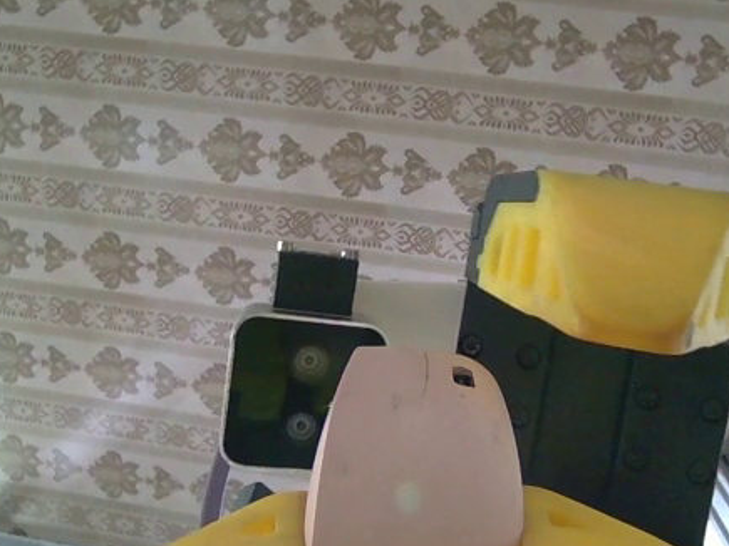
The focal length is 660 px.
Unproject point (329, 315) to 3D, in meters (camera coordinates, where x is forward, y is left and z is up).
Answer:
(0.180, 0.009, -0.012)

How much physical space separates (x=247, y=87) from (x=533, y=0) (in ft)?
0.996

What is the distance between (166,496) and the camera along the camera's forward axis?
2.757 feet

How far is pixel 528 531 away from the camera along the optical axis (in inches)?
3.11

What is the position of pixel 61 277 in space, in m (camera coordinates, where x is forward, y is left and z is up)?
(0.788, 0.358, -0.005)

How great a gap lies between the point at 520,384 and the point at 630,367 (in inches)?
1.08

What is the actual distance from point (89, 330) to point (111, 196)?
169 mm

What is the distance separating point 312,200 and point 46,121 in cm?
31.3

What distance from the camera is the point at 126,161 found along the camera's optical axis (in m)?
0.739

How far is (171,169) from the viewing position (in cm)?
73.3

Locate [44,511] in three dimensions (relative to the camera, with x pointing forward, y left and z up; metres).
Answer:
(0.882, 0.426, -0.318)

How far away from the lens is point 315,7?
2.184 feet

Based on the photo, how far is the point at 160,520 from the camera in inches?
33.56

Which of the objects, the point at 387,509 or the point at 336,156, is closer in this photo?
the point at 387,509

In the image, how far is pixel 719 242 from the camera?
0.312 feet

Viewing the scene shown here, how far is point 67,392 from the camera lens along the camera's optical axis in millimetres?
826

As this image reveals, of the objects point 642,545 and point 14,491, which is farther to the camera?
point 14,491

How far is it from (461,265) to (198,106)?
1.082ft

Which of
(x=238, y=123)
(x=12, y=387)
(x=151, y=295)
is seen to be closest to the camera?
(x=238, y=123)

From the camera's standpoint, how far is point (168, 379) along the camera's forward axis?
79.8cm

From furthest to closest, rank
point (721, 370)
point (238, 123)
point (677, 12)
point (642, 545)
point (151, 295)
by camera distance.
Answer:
point (151, 295)
point (238, 123)
point (677, 12)
point (721, 370)
point (642, 545)

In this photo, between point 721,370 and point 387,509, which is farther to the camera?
point 721,370

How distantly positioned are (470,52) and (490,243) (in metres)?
0.561
